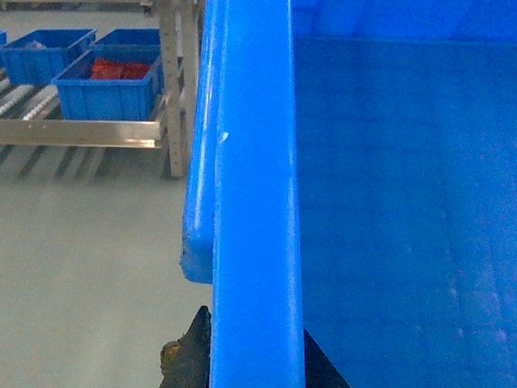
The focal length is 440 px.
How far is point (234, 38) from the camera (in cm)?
9.2
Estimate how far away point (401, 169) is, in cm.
26.2
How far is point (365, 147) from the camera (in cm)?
26.6
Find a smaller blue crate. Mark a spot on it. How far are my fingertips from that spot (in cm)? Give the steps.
Where the fingertips would meet: pixel (239, 322), depth ≈ 10.0 cm
Smaller blue crate: pixel (108, 100), depth ≈ 154.1 cm
Ahead = object depth - fingertip depth = 154.1 - 10.0 = 144.1 cm
Right of the fingertips ≈ -33.0 cm
Down from the fingertips ≈ -45.2 cm
Straight-line distance = √(ahead² + right² + down²) = √(144.1² + (-33.0)² + (-45.2)²) = 154.6 cm
